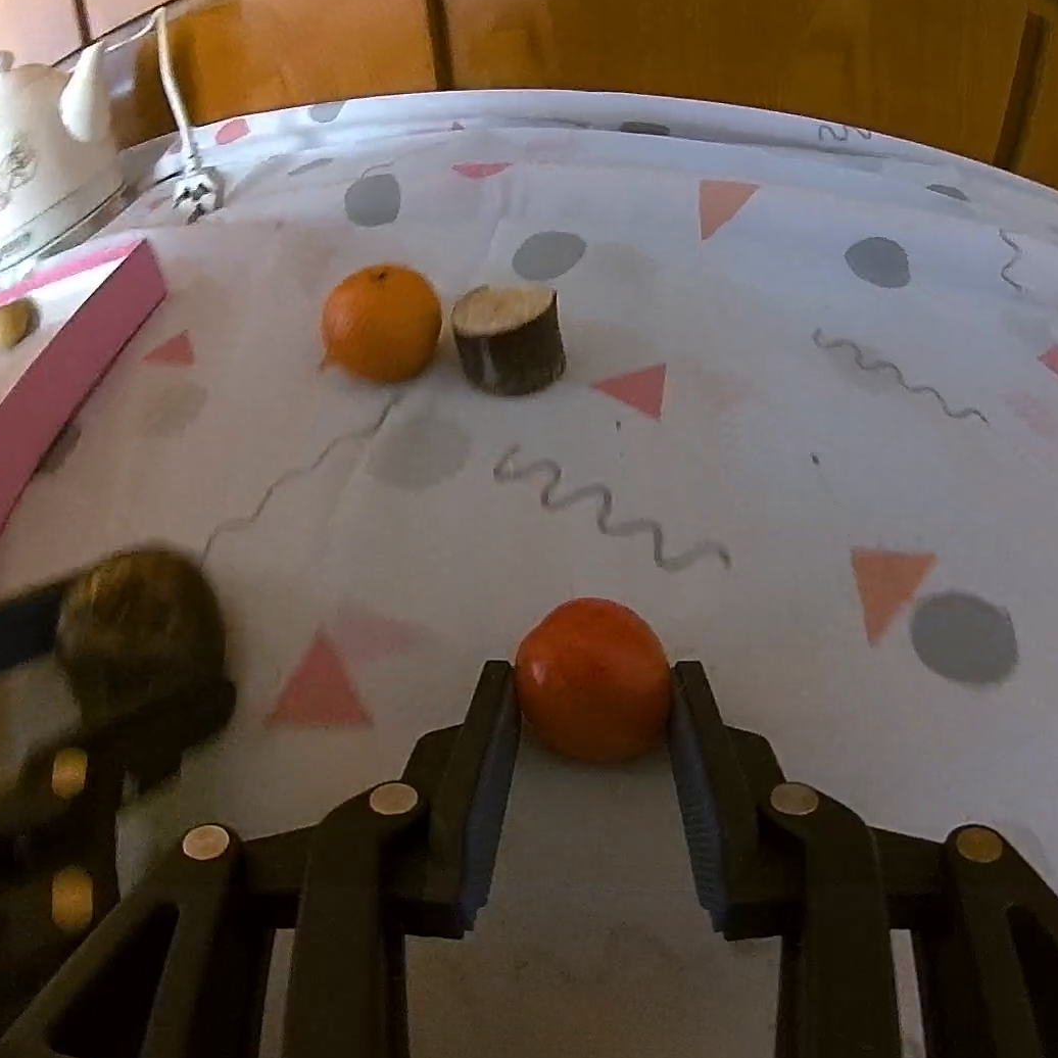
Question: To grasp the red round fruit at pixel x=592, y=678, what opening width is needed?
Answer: 2.7 centimetres

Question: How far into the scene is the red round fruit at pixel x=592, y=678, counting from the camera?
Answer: 10.5 centimetres

